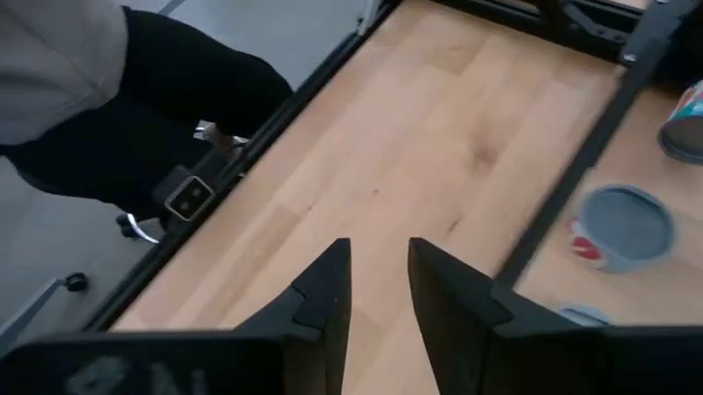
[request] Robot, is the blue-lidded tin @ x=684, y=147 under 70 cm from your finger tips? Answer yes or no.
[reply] yes
